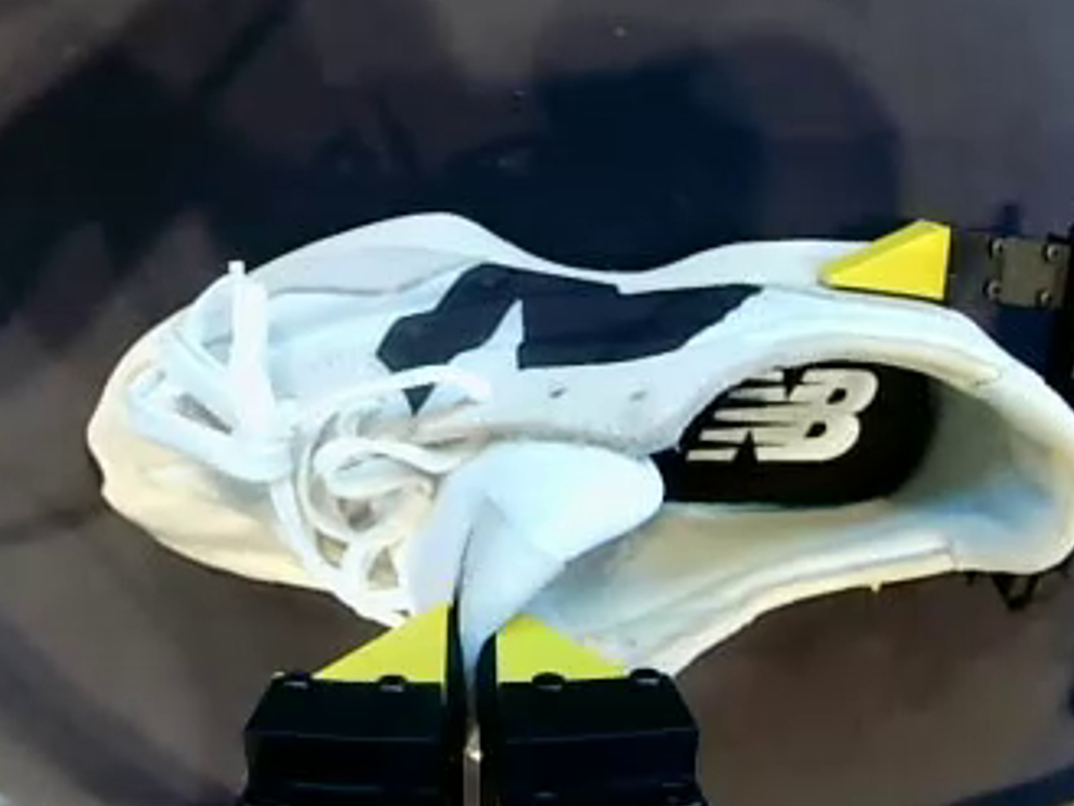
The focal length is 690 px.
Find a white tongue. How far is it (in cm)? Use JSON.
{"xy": [527, 507], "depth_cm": 12.0}
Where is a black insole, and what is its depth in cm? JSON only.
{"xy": [811, 432], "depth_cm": 19.3}
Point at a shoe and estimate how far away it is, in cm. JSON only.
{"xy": [403, 416], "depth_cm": 15.5}
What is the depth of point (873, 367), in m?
0.19
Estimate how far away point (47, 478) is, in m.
0.27
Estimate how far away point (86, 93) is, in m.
0.23
